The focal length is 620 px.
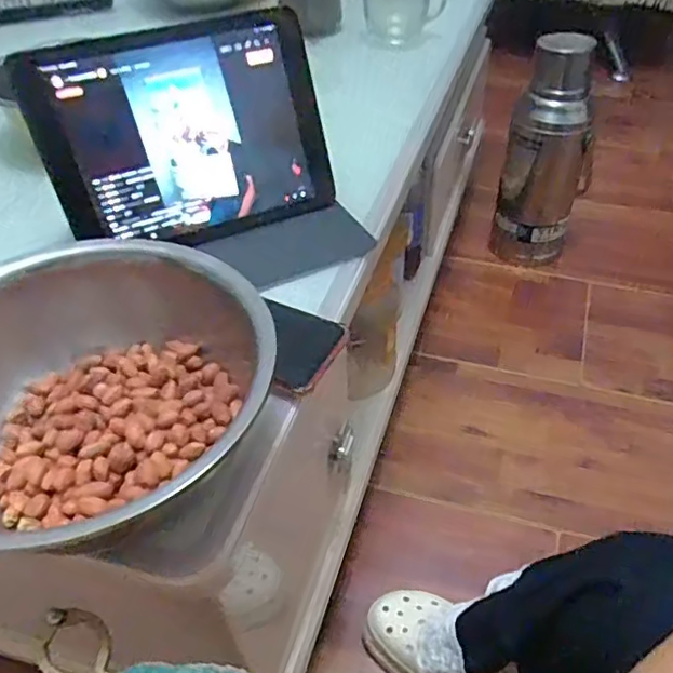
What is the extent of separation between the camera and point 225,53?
567mm

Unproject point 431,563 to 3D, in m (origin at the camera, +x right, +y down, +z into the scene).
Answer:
(0.132, 0.315, 0.823)

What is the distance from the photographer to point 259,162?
0.599m

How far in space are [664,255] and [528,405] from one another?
686 millimetres

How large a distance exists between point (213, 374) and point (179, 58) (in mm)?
284

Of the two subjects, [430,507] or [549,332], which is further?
[549,332]

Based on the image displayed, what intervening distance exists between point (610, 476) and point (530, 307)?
0.411 metres

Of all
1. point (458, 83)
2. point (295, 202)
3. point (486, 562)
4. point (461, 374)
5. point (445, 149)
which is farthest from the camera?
point (458, 83)

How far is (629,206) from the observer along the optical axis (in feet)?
4.790

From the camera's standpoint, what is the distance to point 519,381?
42.30 inches

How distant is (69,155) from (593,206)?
4.023 ft

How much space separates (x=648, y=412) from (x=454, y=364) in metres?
0.337

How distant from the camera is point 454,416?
1014mm

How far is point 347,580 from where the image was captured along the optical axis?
80.0 centimetres

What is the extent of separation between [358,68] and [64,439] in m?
0.842

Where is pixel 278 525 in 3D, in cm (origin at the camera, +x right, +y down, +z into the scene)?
(-8.3, 27.1, 86.6)

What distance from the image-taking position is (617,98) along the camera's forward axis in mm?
2042

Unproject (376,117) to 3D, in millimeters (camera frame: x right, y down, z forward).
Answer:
(73, -380, 1128)

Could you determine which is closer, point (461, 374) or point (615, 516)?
point (615, 516)

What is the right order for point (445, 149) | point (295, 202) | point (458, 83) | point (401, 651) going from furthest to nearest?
point (458, 83) > point (445, 149) > point (401, 651) > point (295, 202)

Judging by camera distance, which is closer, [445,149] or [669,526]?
[669,526]

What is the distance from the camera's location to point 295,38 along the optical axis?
586 mm

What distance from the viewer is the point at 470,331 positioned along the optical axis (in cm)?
117.3
